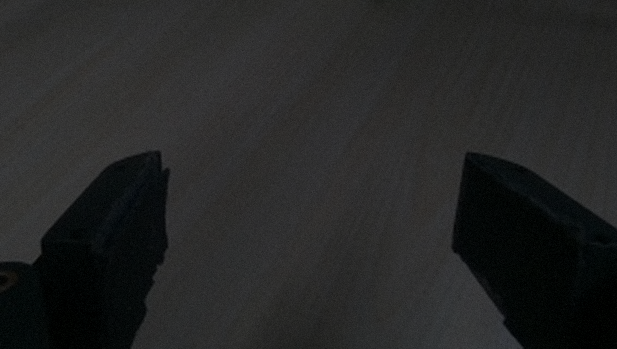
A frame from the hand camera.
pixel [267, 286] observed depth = 156 mm
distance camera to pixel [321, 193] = 179 mm
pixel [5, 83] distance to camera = 189 mm
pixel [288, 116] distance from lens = 199 mm
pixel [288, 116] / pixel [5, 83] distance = 121 mm
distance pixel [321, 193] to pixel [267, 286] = 42 mm
